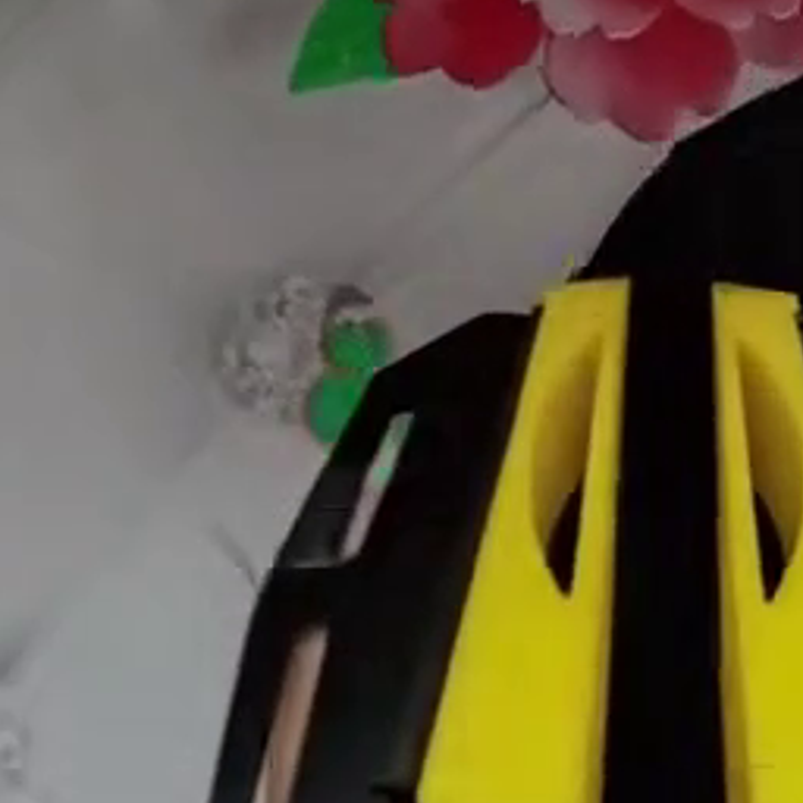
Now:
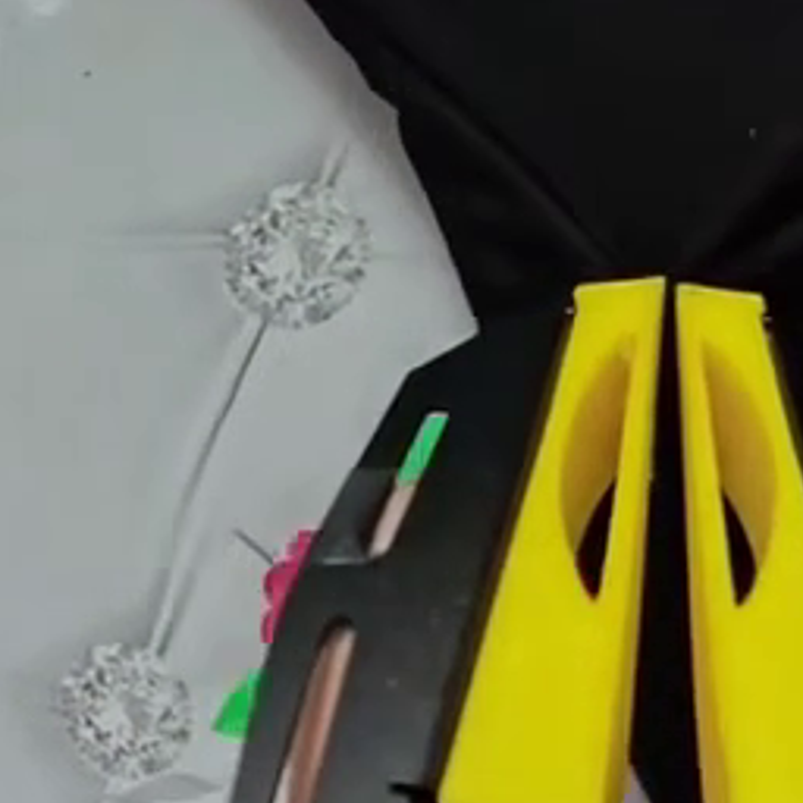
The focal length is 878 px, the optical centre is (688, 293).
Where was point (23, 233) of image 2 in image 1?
out of view
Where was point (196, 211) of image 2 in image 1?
out of view
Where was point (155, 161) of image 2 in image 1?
out of view
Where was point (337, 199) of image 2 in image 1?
out of view
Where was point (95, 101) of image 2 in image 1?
out of view
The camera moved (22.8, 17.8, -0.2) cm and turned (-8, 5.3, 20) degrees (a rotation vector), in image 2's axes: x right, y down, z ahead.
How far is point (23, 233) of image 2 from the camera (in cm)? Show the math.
Same point in image 1: out of view, so can't triangulate
Depth ≈ 20.8 cm
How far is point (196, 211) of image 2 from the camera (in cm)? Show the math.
Same point in image 1: out of view, so can't triangulate
Depth ≈ 21.9 cm
